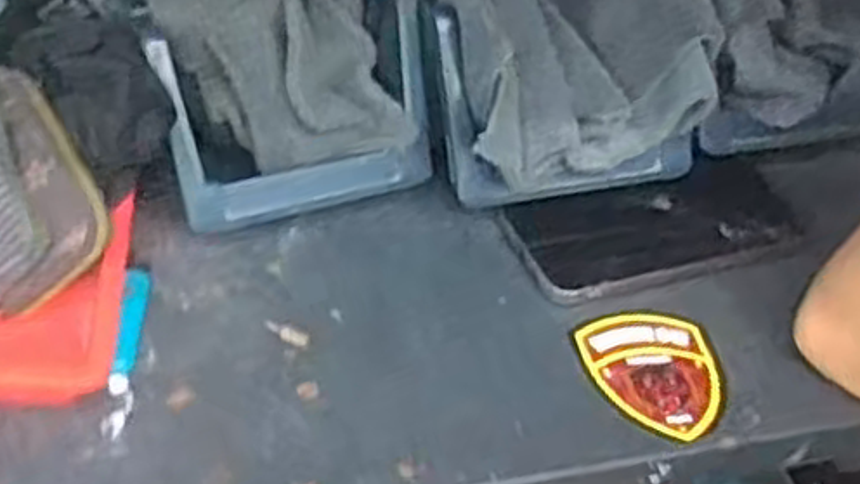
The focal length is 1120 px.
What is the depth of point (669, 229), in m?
0.609
